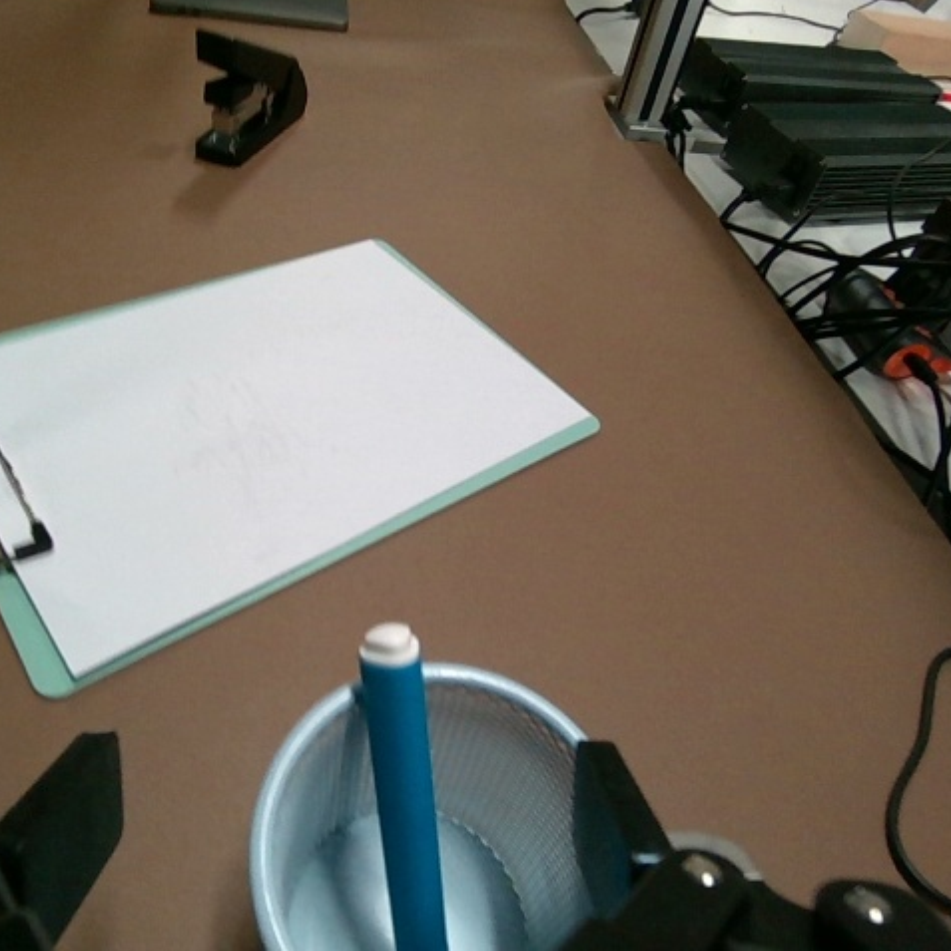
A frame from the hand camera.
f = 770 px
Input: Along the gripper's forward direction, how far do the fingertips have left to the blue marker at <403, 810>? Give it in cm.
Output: 2.2
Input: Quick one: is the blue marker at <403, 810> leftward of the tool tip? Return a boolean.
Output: false
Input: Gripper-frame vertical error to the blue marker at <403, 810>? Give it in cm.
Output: 2.5 down
